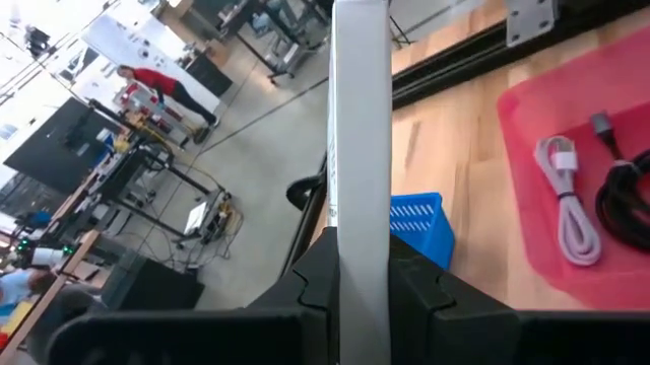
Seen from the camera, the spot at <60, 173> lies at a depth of 241 cm.
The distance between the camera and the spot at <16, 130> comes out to 451 cm.
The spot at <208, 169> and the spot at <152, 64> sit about 253 cm from each other.
